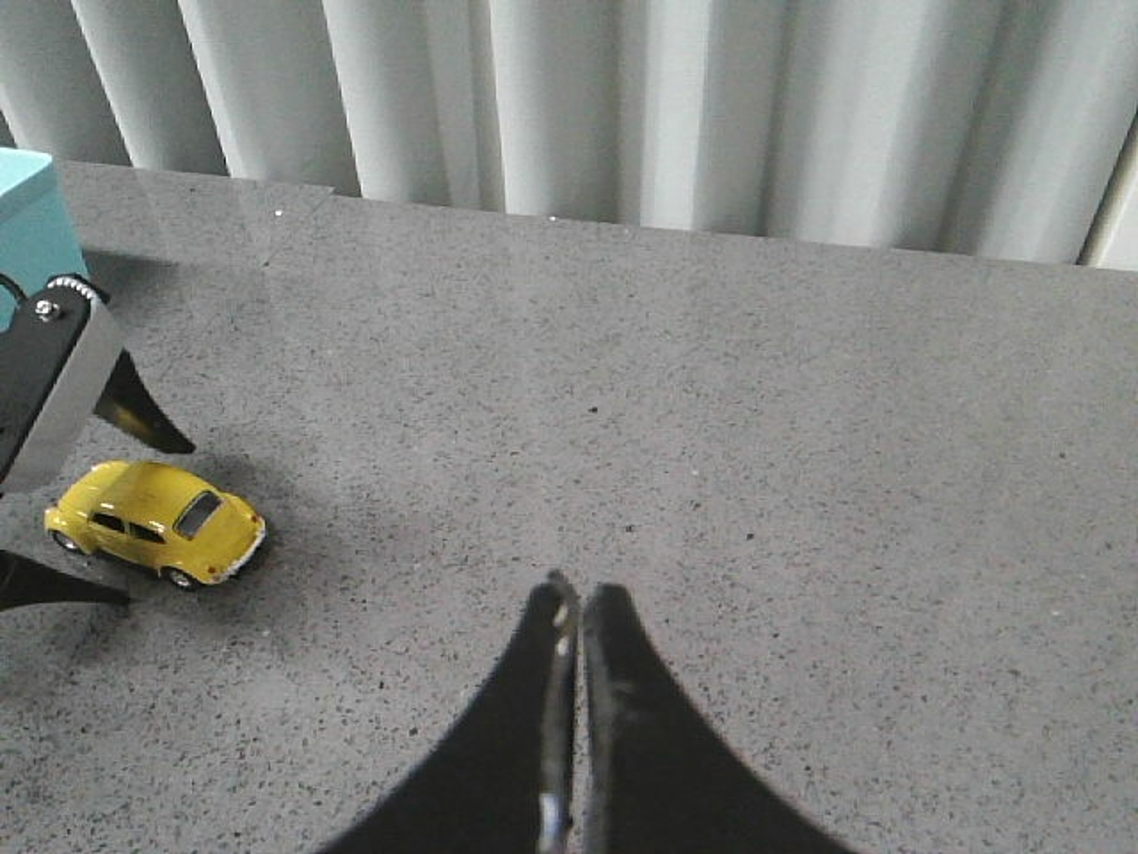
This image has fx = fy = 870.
The yellow beetle: how long? Round it. Say it as you would aloud.
Answer:
Ten centimetres.
How far should the jaws open to grab the yellow beetle? Round it. Say it as you would aloud.
Answer:
Five centimetres.
Which is nearer to us in this shot, the blue box or the yellow beetle?
Answer:
The yellow beetle.
